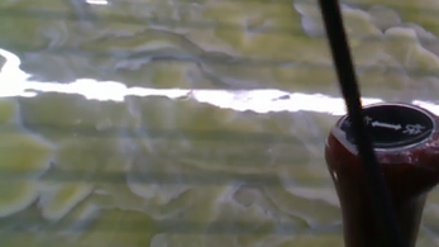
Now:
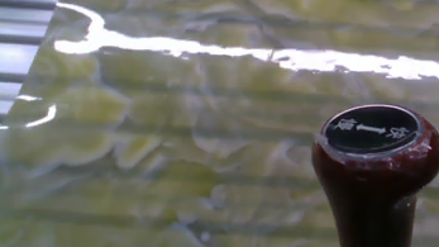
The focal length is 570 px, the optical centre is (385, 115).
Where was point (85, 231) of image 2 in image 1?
out of view
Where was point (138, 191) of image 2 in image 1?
[66, 246]
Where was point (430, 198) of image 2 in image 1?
hidden
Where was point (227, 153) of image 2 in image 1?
[167, 199]
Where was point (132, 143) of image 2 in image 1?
[59, 192]
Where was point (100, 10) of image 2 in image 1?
[18, 49]
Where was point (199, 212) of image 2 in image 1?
out of view
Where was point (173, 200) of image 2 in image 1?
out of view
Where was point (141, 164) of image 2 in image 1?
[70, 214]
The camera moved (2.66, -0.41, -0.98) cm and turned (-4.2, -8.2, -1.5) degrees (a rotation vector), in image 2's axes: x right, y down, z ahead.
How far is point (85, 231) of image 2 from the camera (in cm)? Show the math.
Same point in image 1: out of view, so can't triangulate
Depth ≈ 43.3 cm
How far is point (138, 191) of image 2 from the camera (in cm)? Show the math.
Same point in image 1: (66, 246)
Lens distortion: small
Corrected for the turn = (66, 246) rotated by (4.2, 8.2, 1.5) degrees = (167, 189)
Shift in x = 167 − 138 = 29 px
Pixels from centre = 167 − 385 = -218 px
Depth = (focal length × move right − pixels from centre × move ahead) / shift = (570 × 2.66 − (-218) × (-0.98)) / 29 = (1516.2 − 213.64) / 29 = 1302.56 / 29 = 44.9 cm
